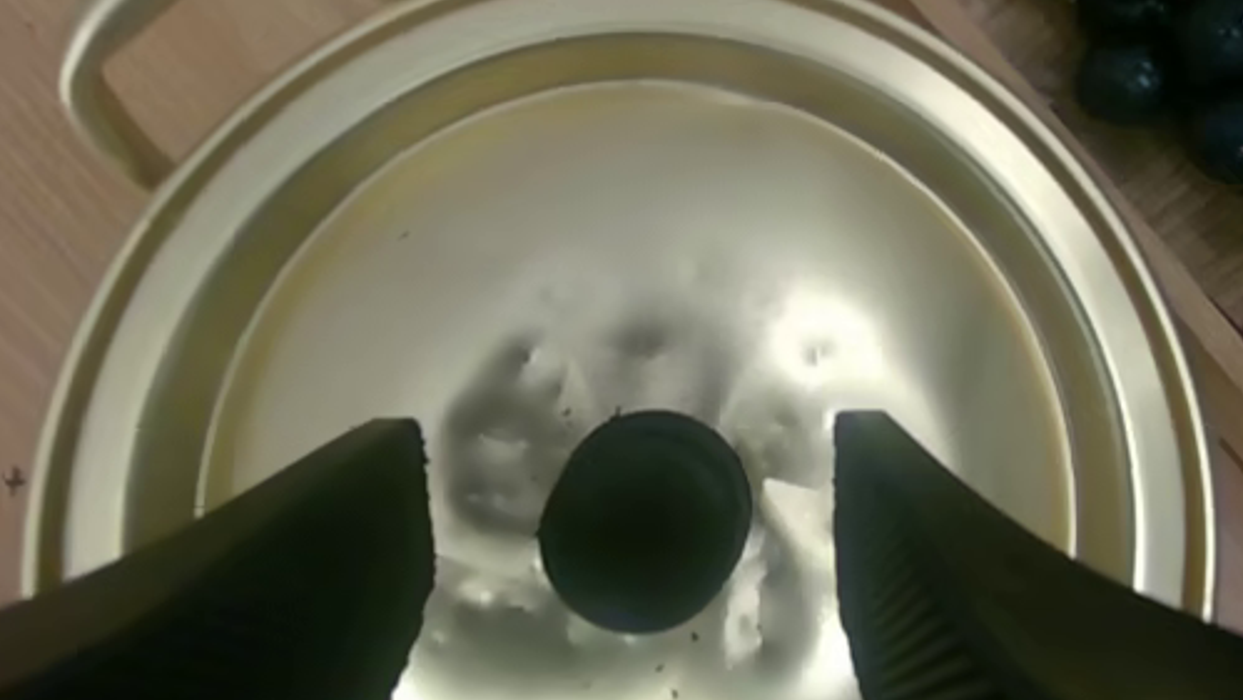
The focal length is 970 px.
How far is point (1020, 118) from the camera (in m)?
0.16
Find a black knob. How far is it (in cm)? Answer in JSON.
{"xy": [648, 524], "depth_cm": 11.8}
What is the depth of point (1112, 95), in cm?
20.3
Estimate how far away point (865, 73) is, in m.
0.16
